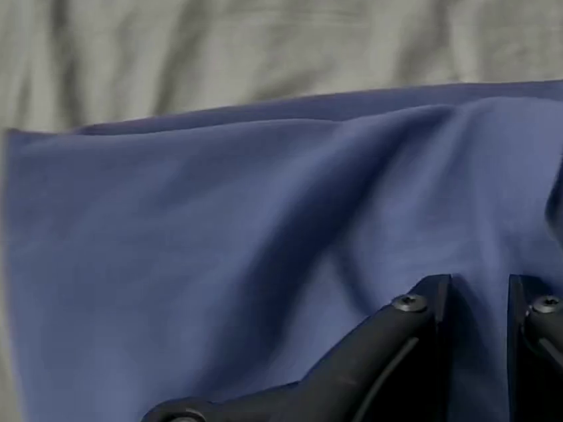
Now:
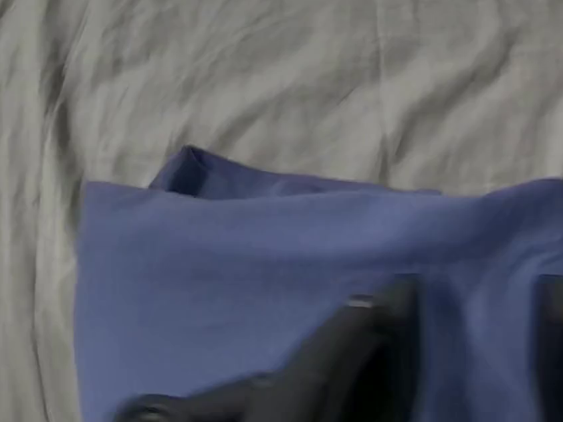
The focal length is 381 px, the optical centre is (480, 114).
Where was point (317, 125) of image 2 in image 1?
out of view
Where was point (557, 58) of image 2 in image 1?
out of view
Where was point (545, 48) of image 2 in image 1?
out of view
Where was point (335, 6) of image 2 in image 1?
out of view
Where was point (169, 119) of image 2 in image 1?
out of view
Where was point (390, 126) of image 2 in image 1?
out of view
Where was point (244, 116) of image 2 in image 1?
out of view
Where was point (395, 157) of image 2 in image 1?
out of view
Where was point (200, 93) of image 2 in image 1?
out of view
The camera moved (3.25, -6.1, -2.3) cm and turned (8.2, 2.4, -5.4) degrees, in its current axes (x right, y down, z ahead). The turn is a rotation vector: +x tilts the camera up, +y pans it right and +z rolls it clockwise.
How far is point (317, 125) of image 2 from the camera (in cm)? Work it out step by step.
Same point in image 1: out of view, so can't triangulate
Depth by eye ≈ 20.5 cm
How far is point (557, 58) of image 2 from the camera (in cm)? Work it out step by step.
Same point in image 1: out of view, so can't triangulate
Depth by eye ≈ 33.2 cm
